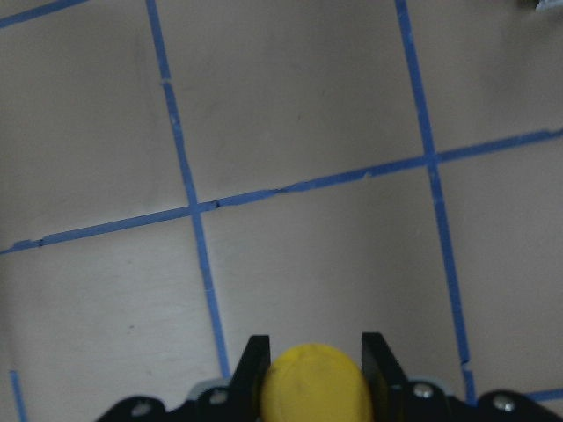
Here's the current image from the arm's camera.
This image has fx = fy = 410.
[request] How far off is pixel column 317, row 396 from whoever took this picture? (in centimeters) Digits only.
[reply] 13.0
[request] Quick one: depth of pixel column 364, row 342? (in centimeters) Digits only.
[reply] 15.2
[request] From the camera, how far is pixel column 501, row 328? (in centimeters) Digits only.
[reply] 38.9
[request] what's the real distance pixel column 317, row 396 to pixel column 213, row 40
(in centimeters) Digits only.
[reply] 37.0
[request] please estimate depth for pixel column 213, row 40
(in centimeters) Digits only.
[reply] 40.9
